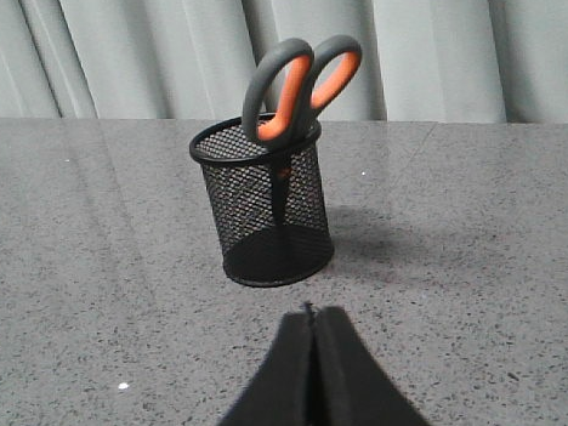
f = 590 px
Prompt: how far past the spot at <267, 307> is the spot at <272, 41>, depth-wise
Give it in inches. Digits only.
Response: 12.9

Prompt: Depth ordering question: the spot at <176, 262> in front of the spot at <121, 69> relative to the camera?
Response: Yes

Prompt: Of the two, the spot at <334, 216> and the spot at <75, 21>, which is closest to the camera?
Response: spot at <334, 216>

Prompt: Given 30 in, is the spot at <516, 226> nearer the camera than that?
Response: Yes

